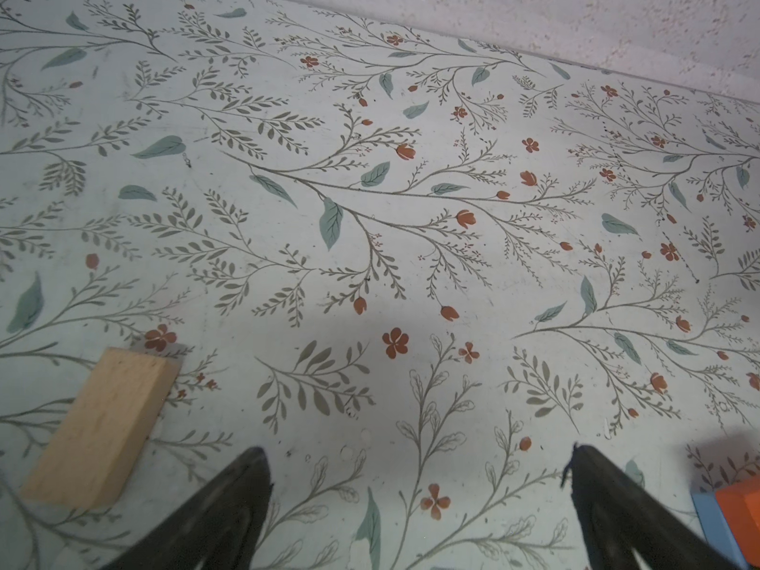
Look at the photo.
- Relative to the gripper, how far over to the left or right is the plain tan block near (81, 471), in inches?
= 5.6 left
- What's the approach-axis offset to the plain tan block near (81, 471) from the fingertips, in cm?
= 2.6
